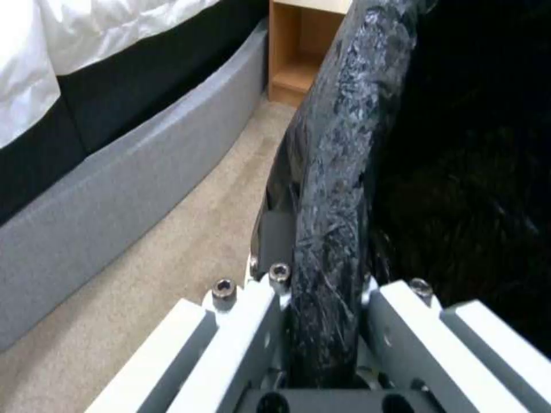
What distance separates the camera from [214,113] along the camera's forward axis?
76.3 centimetres

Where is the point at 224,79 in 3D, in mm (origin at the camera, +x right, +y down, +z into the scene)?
(-140, -265, 786)

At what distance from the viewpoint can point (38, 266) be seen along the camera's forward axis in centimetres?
48.4

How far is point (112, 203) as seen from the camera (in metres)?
0.566

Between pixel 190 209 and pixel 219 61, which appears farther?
pixel 219 61

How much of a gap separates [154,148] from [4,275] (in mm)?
299

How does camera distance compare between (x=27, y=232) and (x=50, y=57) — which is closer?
(x=50, y=57)

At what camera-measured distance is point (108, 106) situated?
540 millimetres

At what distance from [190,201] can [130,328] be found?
28.7 cm

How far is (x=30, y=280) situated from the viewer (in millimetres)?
481

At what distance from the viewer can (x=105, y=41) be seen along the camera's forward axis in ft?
1.514

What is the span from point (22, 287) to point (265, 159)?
59.6 centimetres

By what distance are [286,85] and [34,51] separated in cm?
79.0

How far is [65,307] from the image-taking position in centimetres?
53.7

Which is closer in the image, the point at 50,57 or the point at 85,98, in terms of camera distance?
the point at 50,57

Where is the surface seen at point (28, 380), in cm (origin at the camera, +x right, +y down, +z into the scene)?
(-40.8, 22.0, 45.7)

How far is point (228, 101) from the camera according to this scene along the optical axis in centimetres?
81.2

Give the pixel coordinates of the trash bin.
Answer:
[329,242]
